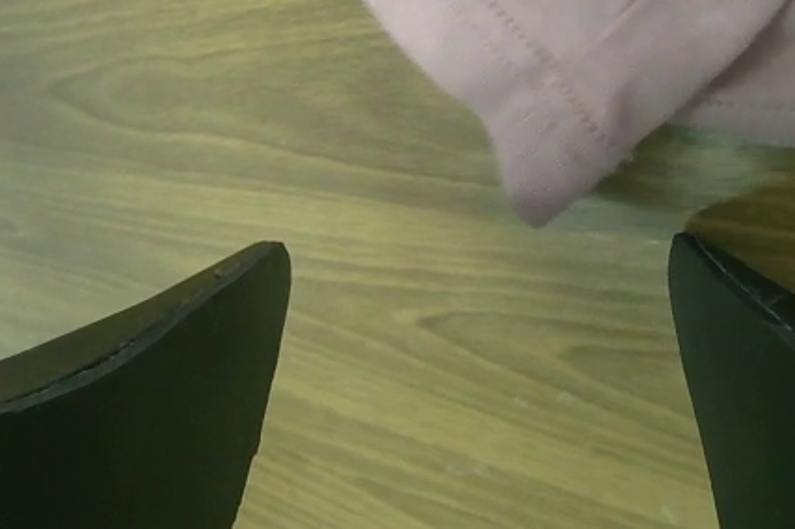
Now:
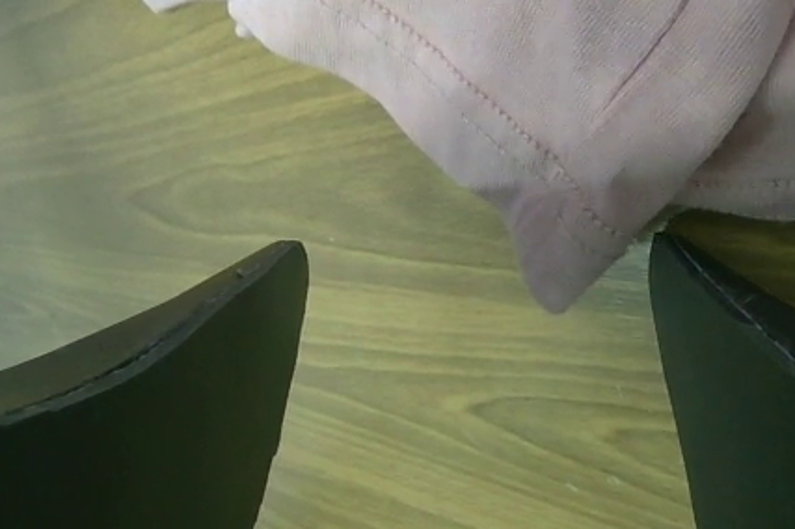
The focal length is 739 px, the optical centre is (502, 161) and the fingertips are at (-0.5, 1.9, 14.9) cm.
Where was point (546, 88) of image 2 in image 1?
out of view
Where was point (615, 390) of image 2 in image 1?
[575, 308]
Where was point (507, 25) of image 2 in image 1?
out of view
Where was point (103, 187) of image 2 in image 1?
[16, 73]
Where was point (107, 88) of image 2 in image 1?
out of view
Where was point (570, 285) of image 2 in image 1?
[555, 200]
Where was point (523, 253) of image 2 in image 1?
[507, 165]
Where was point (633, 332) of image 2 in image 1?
[603, 251]
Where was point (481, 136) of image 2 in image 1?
[474, 38]
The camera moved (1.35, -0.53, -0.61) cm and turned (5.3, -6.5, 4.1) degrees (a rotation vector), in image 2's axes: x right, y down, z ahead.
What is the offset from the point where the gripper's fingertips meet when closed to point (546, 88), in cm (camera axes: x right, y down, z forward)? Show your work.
In image 1: out of view, so can't triangulate
Depth ≈ 13.2 cm
Right of the camera = (x − centre x) × depth ÷ focal length = (546 − 502) × 13.2 ÷ 739 = 0.8 cm
Down from the camera = (y − centre y) × depth ÷ focal length = (88 − 161) × 13.2 ÷ 739 = -1.3 cm
Offset = (right, down, depth) − fingertips = (0.8, -1.3, 13.2) − (-0.5, 1.9, 14.9) = (1.3, -3.2, -1.7) cm
Is that point where the fingertips would close? no
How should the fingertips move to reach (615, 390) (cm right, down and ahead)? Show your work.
In image 1: (575, 308)
Lens distortion: small
Without the rotation = (575, 308) rotated by (-5.3, 6.5, -4.1) degrees = (677, 375)
Disparity in x = 677 − 615 = 62 px
Pixels from centre = 677 − 502 = 175 px
Depth = (focal length × move right − pixels from centre × move ahead) ÷ disparity = (739 × 1.35 − 175 × (-0.61)) ÷ 62 = (997.65 − (-106.75)) ÷ 62 = 1104.4 ÷ 62 = 17.8 cm
Right of the camera = (x − centre x) × depth ÷ focal length = (615 − 502) × 17.8 ÷ 739 = 2.7 cm
Down from the camera = (y − centre y) × depth ÷ focal length = (390 − 161) × 17.8 ÷ 739 = 5.5 cm
Offset = (right, down, depth) − fingertips = (2.7, 5.5, 17.8) − (-0.5, 1.9, 14.9) = (3.2, 3.6, 2.9) cm
Is that point where the fingertips would close? no
